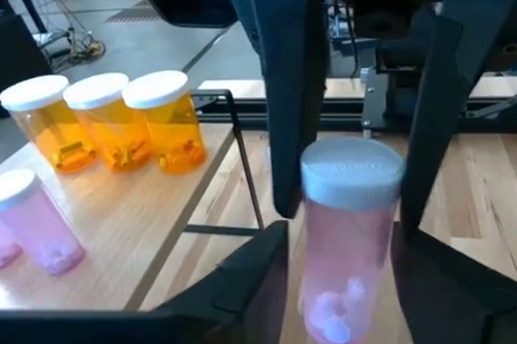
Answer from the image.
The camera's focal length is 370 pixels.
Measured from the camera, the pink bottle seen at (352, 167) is 9.9 cm away.
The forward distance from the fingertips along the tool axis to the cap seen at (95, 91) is 17.0 cm.
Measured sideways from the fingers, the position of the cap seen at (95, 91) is 16.6 cm to the left.
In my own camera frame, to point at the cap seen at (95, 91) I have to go up.
